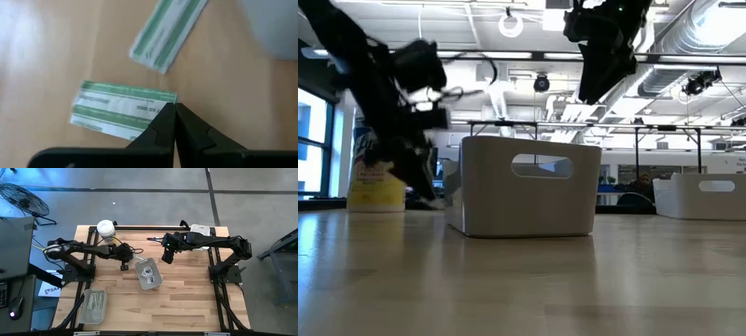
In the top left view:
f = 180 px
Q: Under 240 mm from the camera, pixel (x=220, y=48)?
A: yep
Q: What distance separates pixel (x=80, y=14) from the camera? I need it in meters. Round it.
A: about 0.16 m
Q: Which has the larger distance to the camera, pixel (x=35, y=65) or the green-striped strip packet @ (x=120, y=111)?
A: pixel (x=35, y=65)
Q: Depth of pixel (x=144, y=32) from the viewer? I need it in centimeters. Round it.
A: about 14 cm
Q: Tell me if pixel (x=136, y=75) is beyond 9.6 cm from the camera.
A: yep
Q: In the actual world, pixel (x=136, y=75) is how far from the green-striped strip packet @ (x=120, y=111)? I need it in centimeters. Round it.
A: about 3 cm
